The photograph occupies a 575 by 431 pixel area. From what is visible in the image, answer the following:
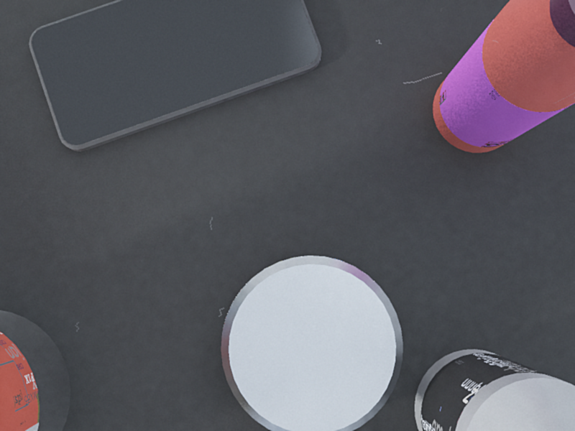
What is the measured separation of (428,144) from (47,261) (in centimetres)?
21.0

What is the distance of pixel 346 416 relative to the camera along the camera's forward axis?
0.926ft

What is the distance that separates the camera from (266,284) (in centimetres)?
28.8

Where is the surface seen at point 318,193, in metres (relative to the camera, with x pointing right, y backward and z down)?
(0.016, -0.327, -0.012)

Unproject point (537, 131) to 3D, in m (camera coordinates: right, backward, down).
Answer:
(0.133, -0.330, -0.045)

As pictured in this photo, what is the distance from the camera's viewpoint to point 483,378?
0.833 ft

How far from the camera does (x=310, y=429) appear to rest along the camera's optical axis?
282 millimetres

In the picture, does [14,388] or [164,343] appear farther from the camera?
[164,343]

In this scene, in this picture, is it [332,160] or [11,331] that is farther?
[332,160]

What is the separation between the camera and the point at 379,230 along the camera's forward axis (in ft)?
1.07

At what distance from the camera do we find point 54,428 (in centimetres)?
30.1

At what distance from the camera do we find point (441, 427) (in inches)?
10.32

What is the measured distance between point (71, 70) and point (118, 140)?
0.142 feet

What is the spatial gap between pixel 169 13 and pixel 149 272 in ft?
0.45

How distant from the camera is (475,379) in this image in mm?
259

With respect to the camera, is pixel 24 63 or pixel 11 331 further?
pixel 24 63

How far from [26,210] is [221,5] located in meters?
0.15
